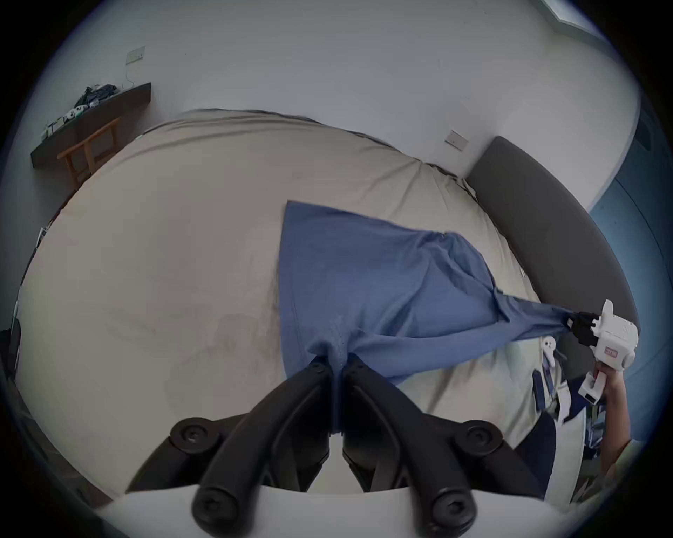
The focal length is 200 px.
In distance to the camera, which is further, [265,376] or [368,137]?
[368,137]

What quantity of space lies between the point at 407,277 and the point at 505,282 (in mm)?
544

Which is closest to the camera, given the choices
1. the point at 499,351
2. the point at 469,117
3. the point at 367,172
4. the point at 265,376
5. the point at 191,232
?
the point at 265,376

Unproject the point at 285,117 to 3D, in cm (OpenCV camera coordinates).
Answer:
(-27.8, -82.8, 85.1)

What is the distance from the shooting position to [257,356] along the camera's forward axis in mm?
238

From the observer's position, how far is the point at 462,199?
3.111 ft

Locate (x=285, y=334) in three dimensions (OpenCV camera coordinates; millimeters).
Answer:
(-72, 91, 264)

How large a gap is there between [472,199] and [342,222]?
3.754ft

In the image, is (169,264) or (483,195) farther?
(483,195)

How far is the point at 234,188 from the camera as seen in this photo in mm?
408

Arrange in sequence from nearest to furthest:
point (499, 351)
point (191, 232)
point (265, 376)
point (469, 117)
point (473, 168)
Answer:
point (265, 376) → point (191, 232) → point (499, 351) → point (469, 117) → point (473, 168)

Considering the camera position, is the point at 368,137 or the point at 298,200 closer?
the point at 298,200

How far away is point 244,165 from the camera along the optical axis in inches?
18.73

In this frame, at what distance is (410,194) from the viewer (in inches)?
26.58

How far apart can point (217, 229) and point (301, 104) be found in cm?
97.5

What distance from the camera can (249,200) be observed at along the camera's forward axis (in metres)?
0.40

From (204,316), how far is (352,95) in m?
1.19

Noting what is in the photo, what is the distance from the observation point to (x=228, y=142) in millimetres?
536

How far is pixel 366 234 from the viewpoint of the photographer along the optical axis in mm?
432

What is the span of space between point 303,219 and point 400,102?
1039 millimetres

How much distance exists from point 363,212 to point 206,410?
0.52m

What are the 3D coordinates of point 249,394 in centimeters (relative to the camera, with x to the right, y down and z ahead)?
(-11.1, 15.8, 20.5)

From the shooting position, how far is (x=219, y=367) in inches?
8.30
